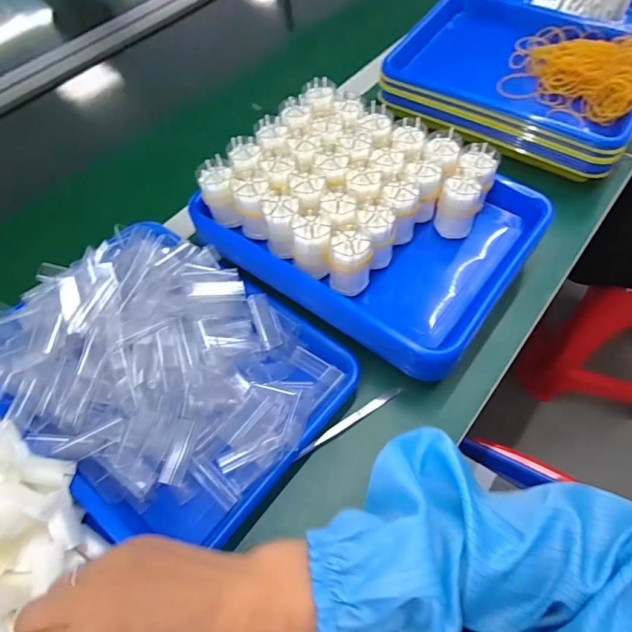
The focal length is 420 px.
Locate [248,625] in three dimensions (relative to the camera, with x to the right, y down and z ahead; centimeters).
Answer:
(-3.3, 15.3, 19.5)

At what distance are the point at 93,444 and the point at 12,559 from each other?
95mm

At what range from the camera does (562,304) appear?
105.6cm

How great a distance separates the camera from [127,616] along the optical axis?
184 mm

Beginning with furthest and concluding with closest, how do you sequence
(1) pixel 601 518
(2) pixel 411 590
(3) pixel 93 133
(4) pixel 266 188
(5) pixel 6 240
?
(3) pixel 93 133 → (5) pixel 6 240 → (4) pixel 266 188 → (1) pixel 601 518 → (2) pixel 411 590

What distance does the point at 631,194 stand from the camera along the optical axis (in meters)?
0.903

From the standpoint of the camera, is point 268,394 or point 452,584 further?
point 268,394

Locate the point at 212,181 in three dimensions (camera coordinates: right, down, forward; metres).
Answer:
(-0.103, -0.133, 0.453)

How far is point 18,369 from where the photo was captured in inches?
14.72

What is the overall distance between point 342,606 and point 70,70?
1109 millimetres

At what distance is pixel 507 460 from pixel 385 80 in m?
0.581

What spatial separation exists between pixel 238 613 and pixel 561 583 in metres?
0.168

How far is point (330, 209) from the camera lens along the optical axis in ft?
1.378

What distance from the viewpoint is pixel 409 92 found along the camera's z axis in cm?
63.7

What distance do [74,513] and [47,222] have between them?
0.879m

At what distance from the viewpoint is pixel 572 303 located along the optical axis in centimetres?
103.7

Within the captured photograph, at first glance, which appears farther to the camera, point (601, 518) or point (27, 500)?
point (27, 500)

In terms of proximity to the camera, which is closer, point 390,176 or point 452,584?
point 452,584

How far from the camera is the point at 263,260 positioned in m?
0.452

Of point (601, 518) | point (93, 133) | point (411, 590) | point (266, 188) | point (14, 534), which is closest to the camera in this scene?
point (411, 590)

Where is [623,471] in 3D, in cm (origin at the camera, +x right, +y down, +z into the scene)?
(82.3, 41.8, 104.5)

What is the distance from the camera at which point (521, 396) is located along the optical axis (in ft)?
3.816

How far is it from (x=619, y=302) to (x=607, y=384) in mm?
530
